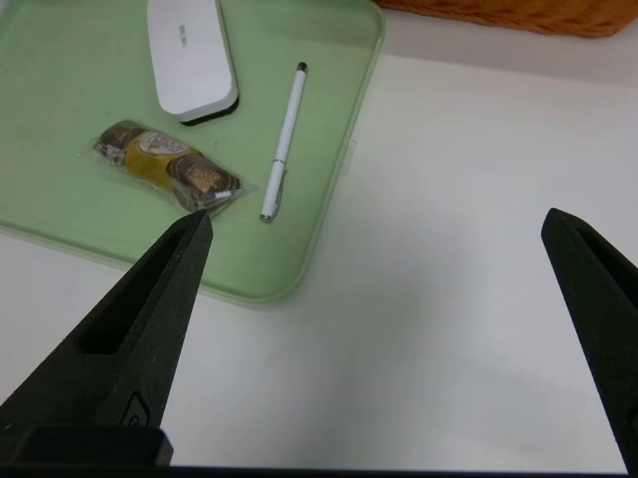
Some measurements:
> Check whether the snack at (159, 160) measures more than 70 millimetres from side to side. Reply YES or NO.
NO
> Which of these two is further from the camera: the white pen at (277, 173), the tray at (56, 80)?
tray
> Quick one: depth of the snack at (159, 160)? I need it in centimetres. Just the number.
30.3
